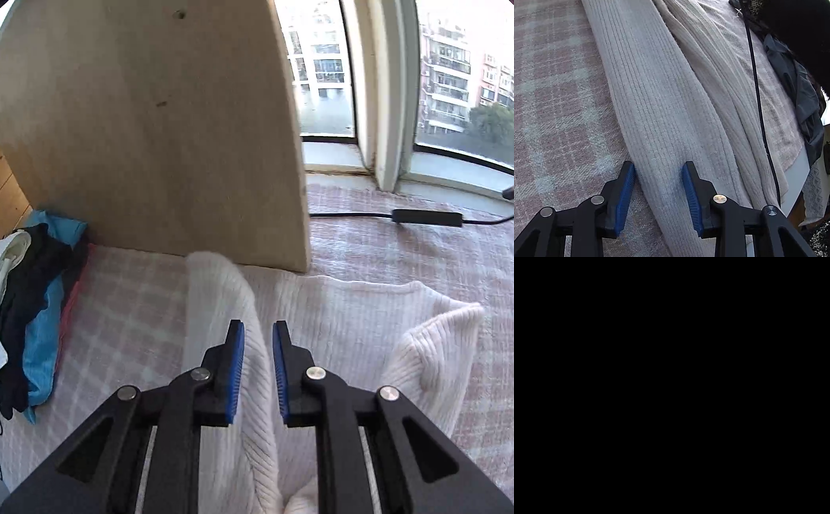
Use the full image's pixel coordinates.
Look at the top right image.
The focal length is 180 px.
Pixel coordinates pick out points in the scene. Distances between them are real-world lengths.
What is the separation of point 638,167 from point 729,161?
0.258 feet

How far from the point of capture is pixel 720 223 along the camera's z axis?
0.224 feet

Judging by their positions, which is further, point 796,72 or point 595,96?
point 796,72

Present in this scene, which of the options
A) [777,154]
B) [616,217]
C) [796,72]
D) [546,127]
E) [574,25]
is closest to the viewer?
[616,217]

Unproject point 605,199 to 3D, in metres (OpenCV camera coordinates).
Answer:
(-0.032, 0.035, 0.077)

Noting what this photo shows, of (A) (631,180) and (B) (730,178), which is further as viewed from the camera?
(B) (730,178)

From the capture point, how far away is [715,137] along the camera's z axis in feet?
0.47

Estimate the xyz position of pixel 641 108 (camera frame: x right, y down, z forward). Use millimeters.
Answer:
(-22, -14, 124)

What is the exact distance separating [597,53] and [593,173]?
0.11 meters

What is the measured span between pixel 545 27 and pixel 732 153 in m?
0.22

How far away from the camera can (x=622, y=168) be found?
0.11 m

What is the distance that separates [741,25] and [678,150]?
0.36 metres

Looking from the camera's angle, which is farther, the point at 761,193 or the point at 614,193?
the point at 761,193

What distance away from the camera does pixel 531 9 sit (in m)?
0.12

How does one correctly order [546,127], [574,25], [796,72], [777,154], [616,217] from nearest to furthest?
1. [616,217]
2. [546,127]
3. [574,25]
4. [777,154]
5. [796,72]

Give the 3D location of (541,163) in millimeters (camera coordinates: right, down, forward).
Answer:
(-91, 26, 96)

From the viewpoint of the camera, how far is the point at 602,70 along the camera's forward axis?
0.14 metres

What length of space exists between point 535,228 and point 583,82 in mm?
115

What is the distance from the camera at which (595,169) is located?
115mm

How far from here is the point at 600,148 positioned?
12.1cm

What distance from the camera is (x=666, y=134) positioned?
4.96 inches

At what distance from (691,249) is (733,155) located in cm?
8.9

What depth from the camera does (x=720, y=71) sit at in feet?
0.55
